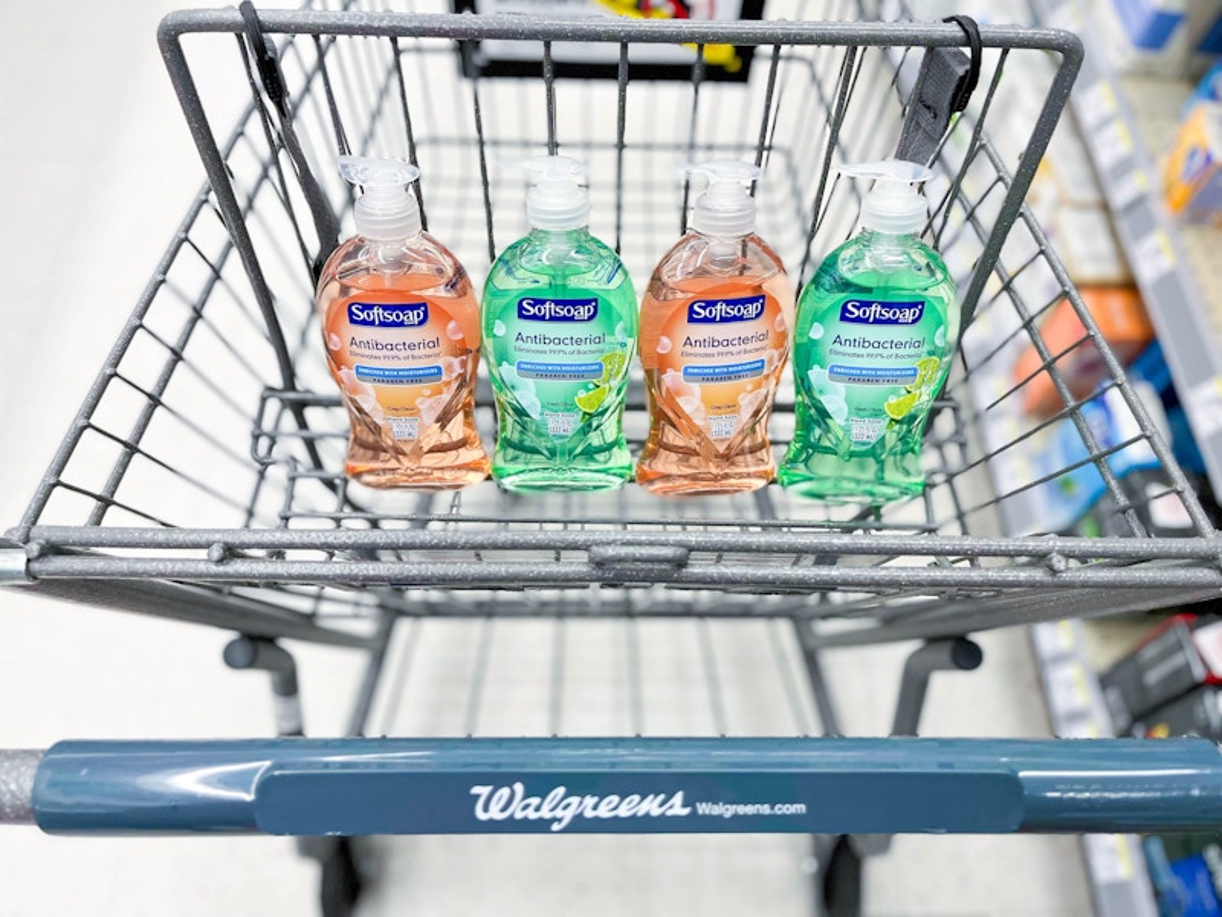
Looking at this photo, is the pump dispenser seen at column 872, row 350 or the metal bar seen at column 602, row 32 farther from where the picture was taken?
Answer:
pump dispenser
Estimate the pump dispenser seen at column 872, row 350's real width, not how big it looks in the image. (Unit: centimeters) Leave out the unit.
Answer:
8.5
To pick up the white pump nozzle seen at column 892, row 194, how wide is it across? (Unit: centimeters) Leave out the unit.
Answer:
4.1
Where along the depth axis is the green soap bottle seen at column 559, row 343, counting from the camera? (Unit: centimeters) Leave out the unit.
Answer:
66.9
Measure longest side of the pump dispenser seen at column 872, row 350. (Unit: centimeters) Leave out the unit.
Answer:
18.6
What is the length of the green soap bottle seen at column 559, row 343 at its widest or tallest, whichever is longer? (Unit: centimeters) Leave out the unit.
Answer:
18.0
Do you know how wide the green soap bottle seen at column 559, row 343 is? (Unit: centimeters) Leave out the unit.
Answer:
8.2
